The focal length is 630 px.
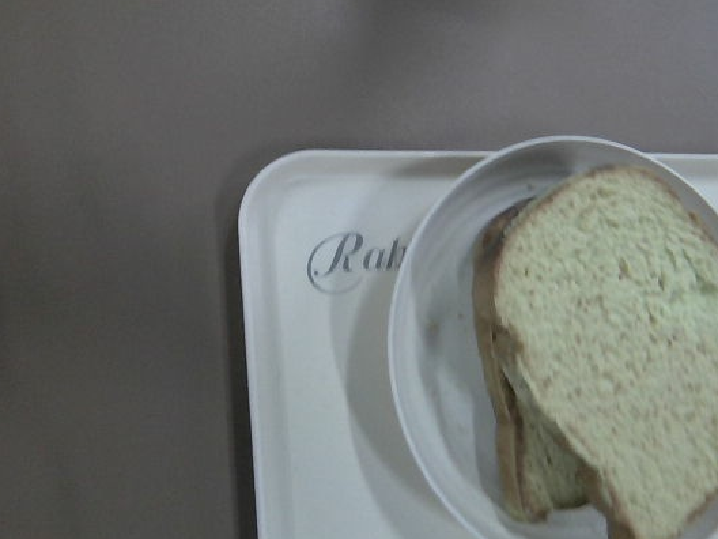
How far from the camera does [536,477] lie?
10.60 inches

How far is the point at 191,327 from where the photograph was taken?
26.3 centimetres

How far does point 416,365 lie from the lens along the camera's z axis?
0.932ft

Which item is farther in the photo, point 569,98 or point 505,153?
point 569,98

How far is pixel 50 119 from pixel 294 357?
14.0 centimetres

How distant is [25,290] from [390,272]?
149 mm

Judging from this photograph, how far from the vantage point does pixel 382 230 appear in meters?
0.291

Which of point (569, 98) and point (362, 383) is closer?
point (362, 383)

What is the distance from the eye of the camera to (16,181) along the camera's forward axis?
0.255 m

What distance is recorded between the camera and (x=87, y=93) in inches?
10.57

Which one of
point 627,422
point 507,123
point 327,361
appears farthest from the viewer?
point 507,123

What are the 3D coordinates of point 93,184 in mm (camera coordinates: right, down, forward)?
(-109, -35, 263)

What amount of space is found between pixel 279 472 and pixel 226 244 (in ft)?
0.319

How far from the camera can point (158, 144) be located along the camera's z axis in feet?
0.894

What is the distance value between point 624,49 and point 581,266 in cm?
16.7

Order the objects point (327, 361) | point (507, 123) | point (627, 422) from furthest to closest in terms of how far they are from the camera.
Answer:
point (507, 123) > point (327, 361) > point (627, 422)

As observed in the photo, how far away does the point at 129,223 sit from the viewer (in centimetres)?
26.4

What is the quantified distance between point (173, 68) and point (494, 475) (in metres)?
0.231

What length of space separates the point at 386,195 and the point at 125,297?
0.400ft

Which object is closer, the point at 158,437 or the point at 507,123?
the point at 158,437

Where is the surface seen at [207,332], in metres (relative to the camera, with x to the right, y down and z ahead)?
(-0.062, 0.026, 0.264)

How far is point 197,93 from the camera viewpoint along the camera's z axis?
0.922ft

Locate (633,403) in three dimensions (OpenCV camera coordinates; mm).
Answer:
(108, 53, 248)
